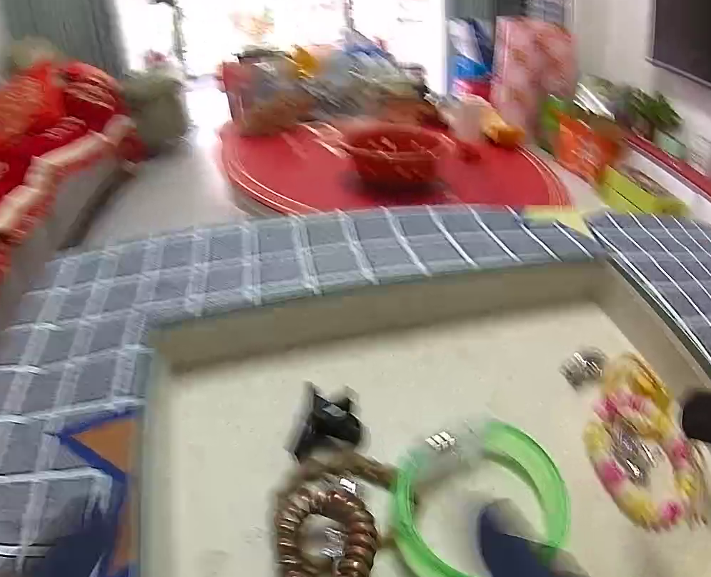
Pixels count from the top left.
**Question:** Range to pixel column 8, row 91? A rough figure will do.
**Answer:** 135 centimeters.

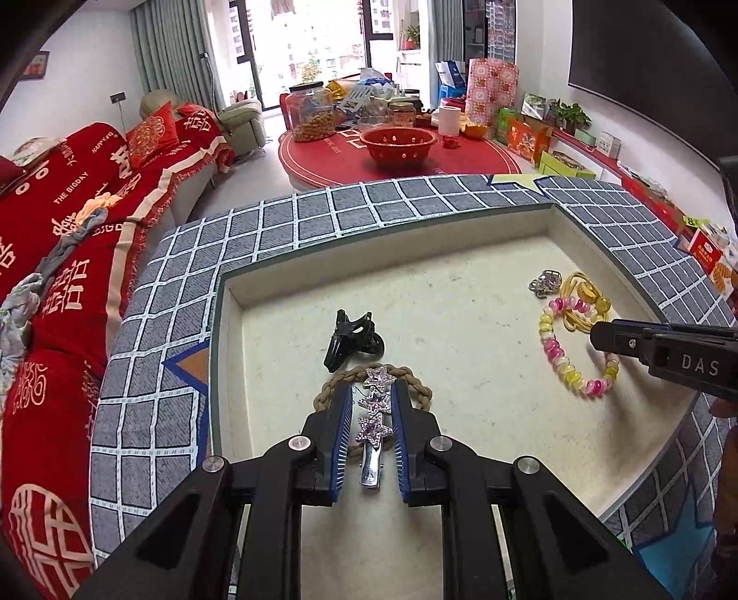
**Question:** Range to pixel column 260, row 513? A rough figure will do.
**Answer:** 5 centimeters.

